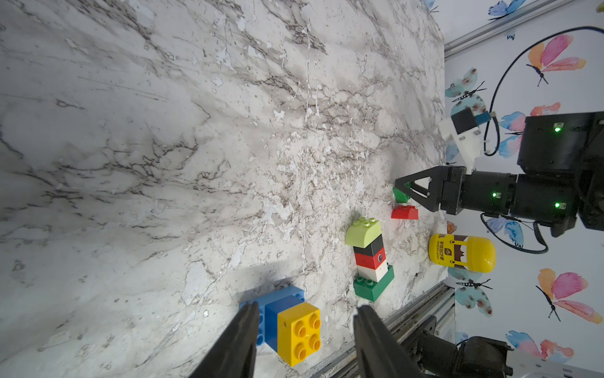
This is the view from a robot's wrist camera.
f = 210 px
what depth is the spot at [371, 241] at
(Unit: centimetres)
29.1
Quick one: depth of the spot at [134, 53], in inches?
5.9
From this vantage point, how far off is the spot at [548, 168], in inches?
9.3
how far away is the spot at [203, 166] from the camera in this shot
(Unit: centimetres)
17.8
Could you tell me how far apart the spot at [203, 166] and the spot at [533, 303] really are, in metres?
0.825
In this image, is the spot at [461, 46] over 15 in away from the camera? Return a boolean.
true
